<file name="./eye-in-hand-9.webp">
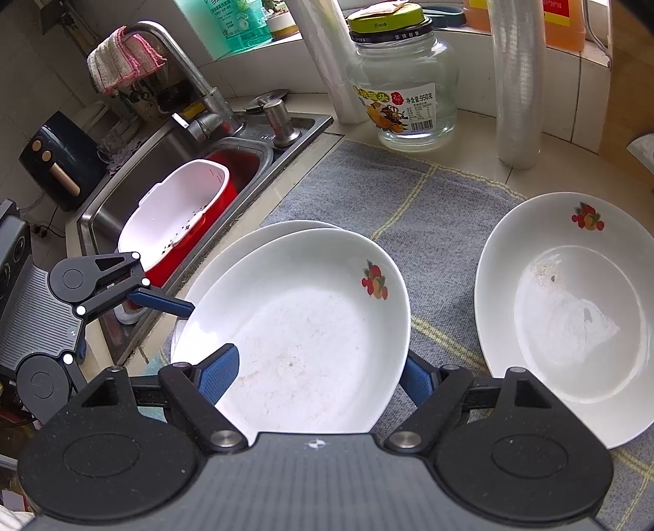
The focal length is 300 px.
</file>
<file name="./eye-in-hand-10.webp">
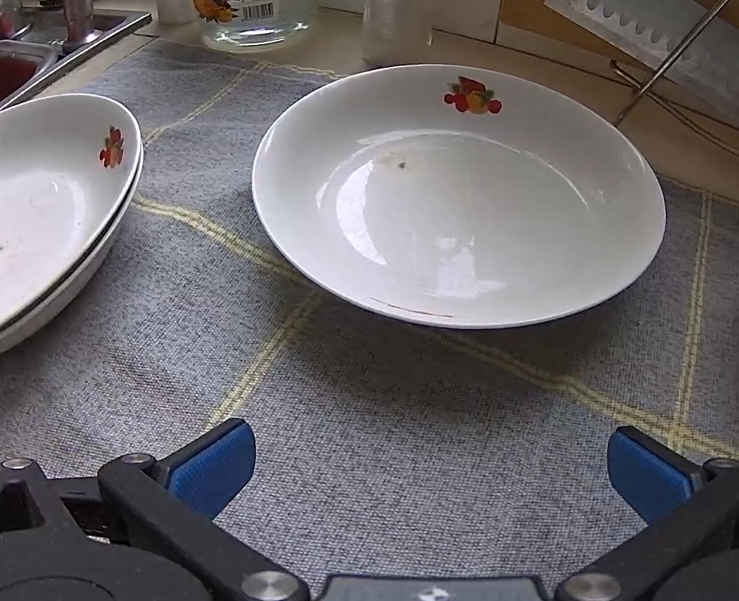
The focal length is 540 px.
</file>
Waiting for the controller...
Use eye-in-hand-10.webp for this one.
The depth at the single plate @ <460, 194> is 26.1 centimeters.
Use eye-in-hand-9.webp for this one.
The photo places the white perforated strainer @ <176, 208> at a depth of 50.0 centimeters.
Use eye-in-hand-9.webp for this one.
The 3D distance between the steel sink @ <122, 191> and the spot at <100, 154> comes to 20.9 centimeters.
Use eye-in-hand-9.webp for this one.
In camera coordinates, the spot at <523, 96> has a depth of 17.6 centimeters.
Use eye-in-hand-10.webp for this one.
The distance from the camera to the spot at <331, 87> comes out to 27.3 centimeters.
